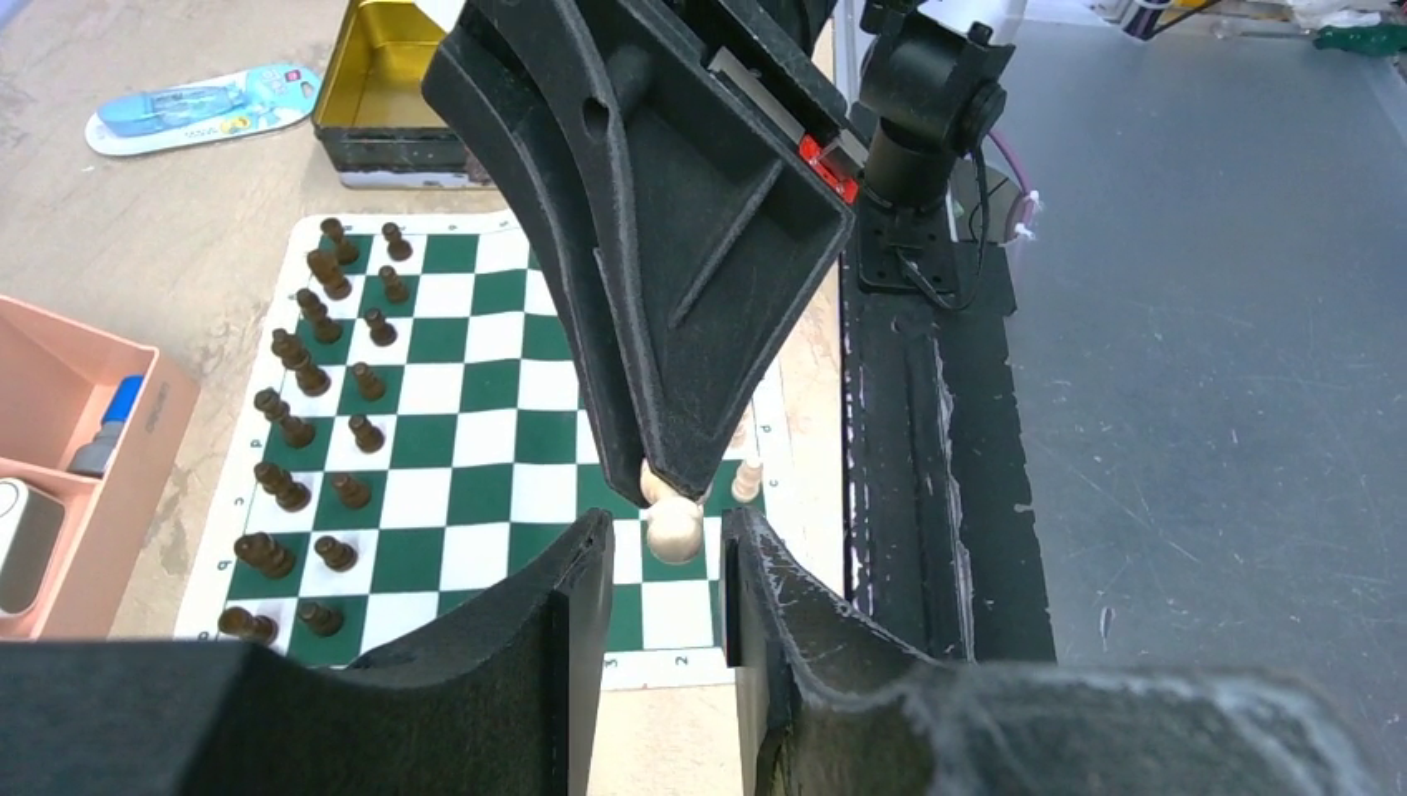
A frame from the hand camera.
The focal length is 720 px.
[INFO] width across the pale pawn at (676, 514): 1 cm
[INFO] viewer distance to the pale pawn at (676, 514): 14 cm
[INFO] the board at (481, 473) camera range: 42 cm
